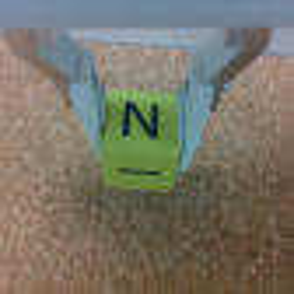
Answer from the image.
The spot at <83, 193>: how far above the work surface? ~0.0 inches
